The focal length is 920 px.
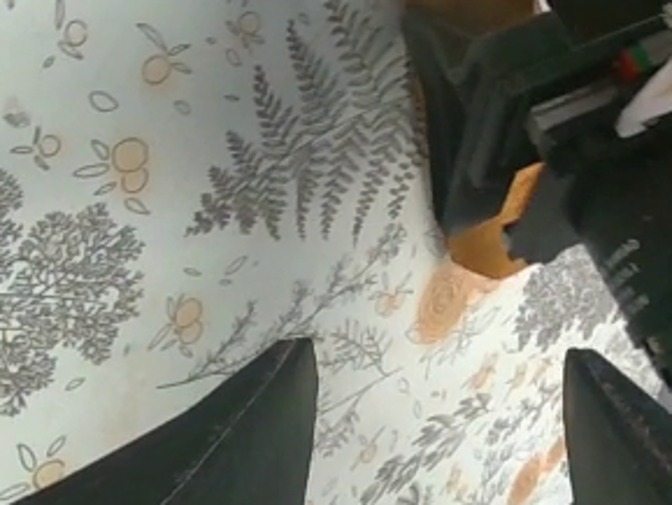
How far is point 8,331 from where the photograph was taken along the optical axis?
0.803 ft

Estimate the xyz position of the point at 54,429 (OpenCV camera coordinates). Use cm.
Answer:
(-7.9, 5.0, 26.8)

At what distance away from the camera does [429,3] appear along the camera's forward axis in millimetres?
300

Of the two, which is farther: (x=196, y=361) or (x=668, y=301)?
(x=196, y=361)

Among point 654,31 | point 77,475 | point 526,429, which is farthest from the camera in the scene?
point 526,429

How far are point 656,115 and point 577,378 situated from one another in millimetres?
100

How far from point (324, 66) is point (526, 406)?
0.301m

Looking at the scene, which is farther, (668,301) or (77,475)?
(668,301)

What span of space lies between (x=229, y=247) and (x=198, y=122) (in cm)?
4.6

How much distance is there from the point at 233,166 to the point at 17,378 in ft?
0.281

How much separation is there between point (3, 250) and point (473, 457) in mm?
328

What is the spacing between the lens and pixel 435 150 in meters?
0.314

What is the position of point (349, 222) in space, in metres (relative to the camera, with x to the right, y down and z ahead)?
(0.006, -0.011, 0.338)

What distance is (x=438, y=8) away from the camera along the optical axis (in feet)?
0.985

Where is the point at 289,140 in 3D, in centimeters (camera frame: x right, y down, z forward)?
(-1.4, -3.6, 29.8)

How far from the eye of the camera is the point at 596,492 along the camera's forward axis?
0.112m

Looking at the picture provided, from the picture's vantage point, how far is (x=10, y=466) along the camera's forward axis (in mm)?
262

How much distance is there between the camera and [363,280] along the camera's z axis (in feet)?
1.173

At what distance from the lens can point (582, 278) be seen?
0.526 metres

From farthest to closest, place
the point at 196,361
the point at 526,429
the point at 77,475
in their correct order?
the point at 526,429 → the point at 196,361 → the point at 77,475

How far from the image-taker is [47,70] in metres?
0.227

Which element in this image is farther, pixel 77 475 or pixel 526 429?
pixel 526 429

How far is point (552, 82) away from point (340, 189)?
0.133m
